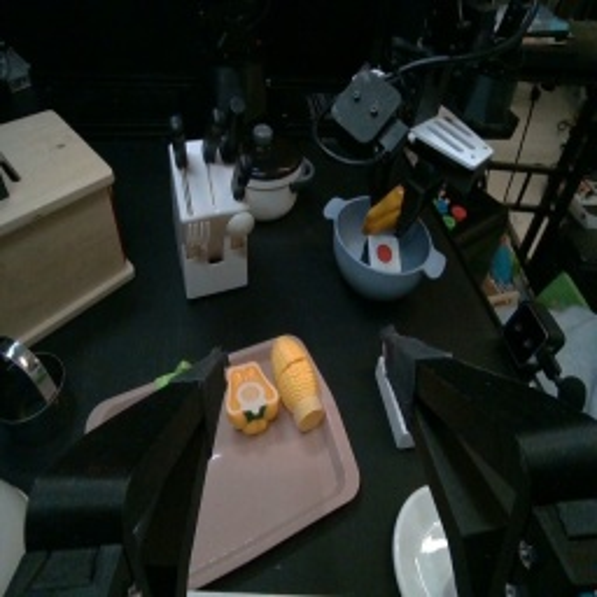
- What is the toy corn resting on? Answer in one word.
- Tray
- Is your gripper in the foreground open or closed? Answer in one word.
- Open
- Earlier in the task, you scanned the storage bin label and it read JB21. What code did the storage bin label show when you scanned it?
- JB21
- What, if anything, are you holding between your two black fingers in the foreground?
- Nothing
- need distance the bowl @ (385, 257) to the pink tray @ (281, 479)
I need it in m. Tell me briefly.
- Roughly 0.241 m.
